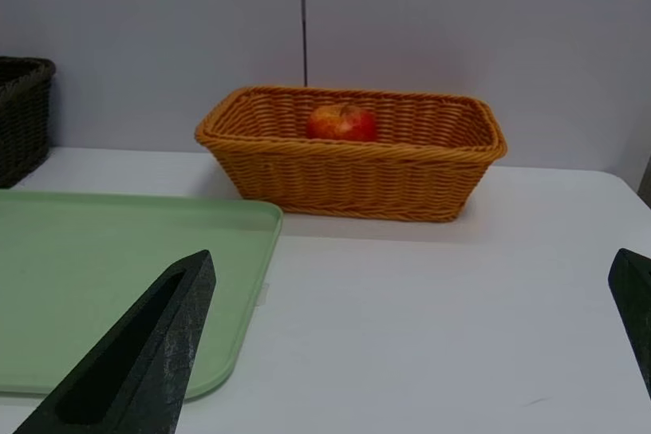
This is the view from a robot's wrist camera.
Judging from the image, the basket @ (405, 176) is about 25.5 cm long.
